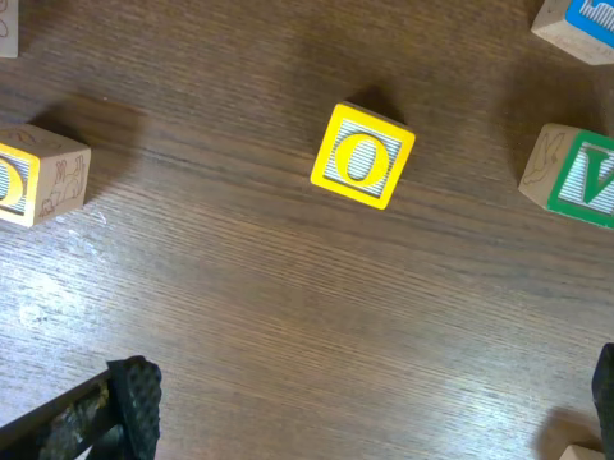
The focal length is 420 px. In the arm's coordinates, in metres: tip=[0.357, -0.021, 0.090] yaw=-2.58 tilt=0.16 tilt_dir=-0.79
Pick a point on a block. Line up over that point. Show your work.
Block: at (21, 165)
Spot straight below the gripper: (369, 240)
Gap right in the picture: about -0.129 m
Gap up in the picture: about 0.037 m
Picture right, in the arm's axes = (cos(yaw), sin(yaw)) = (cos(-2.58), sin(-2.58)) = (-0.846, -0.533)
Picture up, in the arm's axes = (-sin(yaw), cos(yaw)) = (0.533, -0.846)
Move = gap right * picture right + gap up * picture up = -0.129 * (-0.846, -0.533) + 0.037 * (0.533, -0.846) = (0.129, 0.037) m
Target = tip + move = (0.357, -0.021) + (0.129, 0.037) = (0.486, 0.016) m
Distance to move = sqrt(0.129^2 + 0.037^2) = 0.134 m
Lined up before moving (within 0.02 m)? 0.134 >= 0.02, so no
